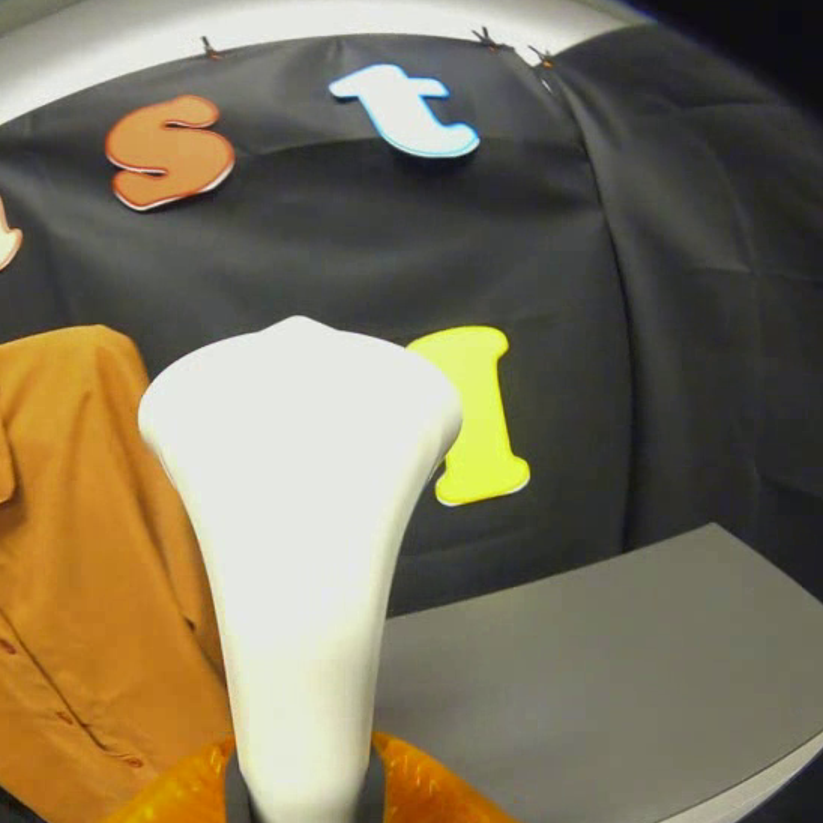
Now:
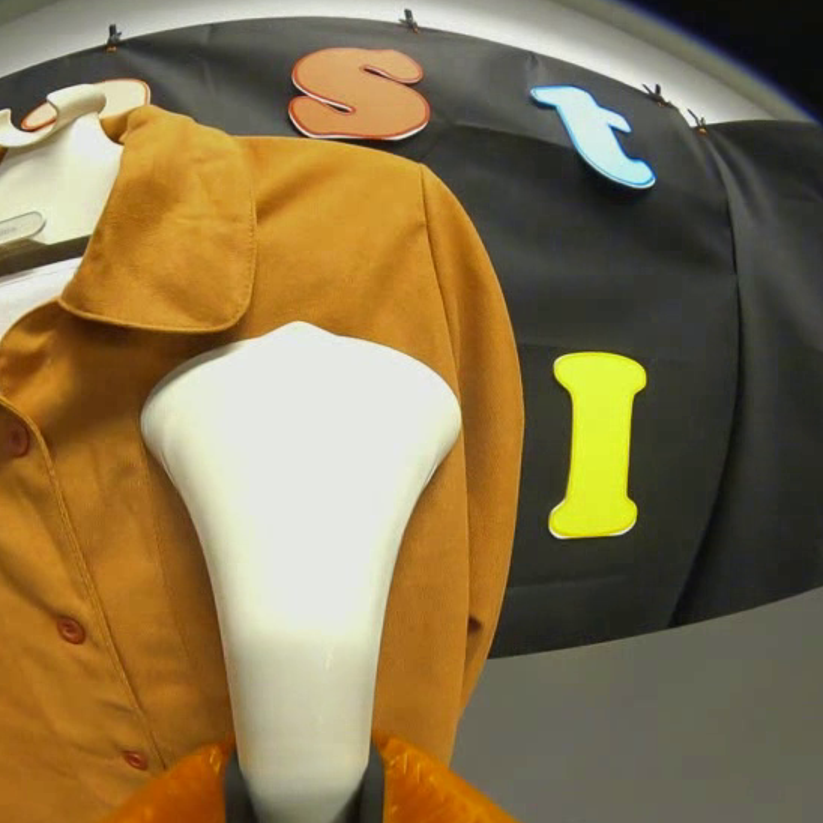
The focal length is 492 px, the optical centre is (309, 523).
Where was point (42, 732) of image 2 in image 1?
[18, 708]
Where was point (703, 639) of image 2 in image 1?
[520, 600]
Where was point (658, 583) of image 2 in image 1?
[583, 526]
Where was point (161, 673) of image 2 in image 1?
[56, 664]
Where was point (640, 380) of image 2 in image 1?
[501, 345]
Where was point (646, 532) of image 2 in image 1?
[546, 484]
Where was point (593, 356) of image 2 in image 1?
[447, 334]
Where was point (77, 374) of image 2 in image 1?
out of view
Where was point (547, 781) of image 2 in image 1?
hidden
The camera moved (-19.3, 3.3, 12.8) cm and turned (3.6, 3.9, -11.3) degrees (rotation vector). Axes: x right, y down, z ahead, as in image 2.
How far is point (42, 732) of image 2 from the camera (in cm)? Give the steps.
In image 1: (18, 708)
Lens distortion: too large to triangulate
Depth ≈ 22.2 cm
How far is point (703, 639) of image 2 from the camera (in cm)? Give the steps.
In image 1: (520, 600)
Lens distortion: too large to triangulate
Depth ≈ 31.4 cm
